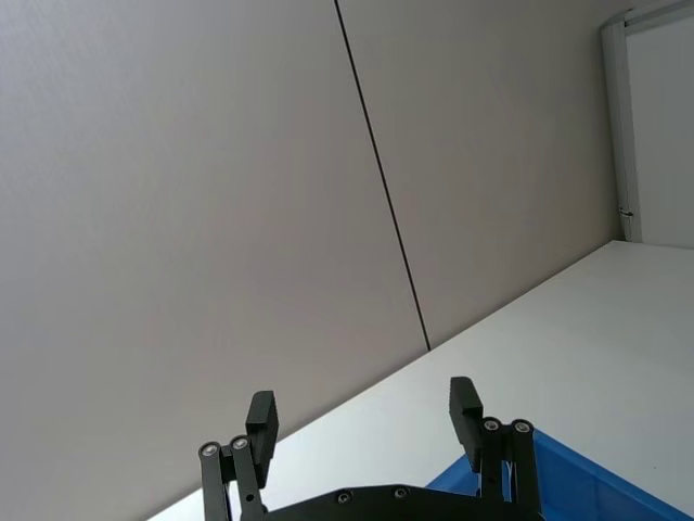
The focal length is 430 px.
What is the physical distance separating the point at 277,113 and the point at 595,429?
450 millimetres

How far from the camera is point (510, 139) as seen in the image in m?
0.624

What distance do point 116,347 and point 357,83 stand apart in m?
0.393

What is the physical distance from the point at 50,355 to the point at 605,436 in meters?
0.513

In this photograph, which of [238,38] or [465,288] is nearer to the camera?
[238,38]

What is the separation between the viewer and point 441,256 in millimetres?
599

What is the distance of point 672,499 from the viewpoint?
315 millimetres

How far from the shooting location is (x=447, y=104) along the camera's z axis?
56.8 centimetres

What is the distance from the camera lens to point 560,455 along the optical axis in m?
0.301

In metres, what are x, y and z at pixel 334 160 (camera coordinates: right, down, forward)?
(-0.017, -0.111, 0.508)

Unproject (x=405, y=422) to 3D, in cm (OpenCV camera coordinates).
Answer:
(6.3, 18.8, 47.6)

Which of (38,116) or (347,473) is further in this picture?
(347,473)

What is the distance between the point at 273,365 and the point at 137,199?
23.4cm

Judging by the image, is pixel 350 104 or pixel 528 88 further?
pixel 528 88

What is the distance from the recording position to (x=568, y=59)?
0.647 meters

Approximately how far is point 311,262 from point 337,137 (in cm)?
15.1

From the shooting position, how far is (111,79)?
1.299ft

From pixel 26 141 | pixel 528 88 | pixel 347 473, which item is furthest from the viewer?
pixel 528 88

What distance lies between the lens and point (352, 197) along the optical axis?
52.4 centimetres

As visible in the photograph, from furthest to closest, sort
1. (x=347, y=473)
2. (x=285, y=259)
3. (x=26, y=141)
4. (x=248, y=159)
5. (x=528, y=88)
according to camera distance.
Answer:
(x=528, y=88) > (x=285, y=259) > (x=248, y=159) > (x=347, y=473) > (x=26, y=141)

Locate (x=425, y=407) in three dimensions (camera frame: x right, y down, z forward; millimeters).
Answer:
(88, 176, 490)

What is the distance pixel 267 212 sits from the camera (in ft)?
1.567

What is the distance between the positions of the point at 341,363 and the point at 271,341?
99 millimetres
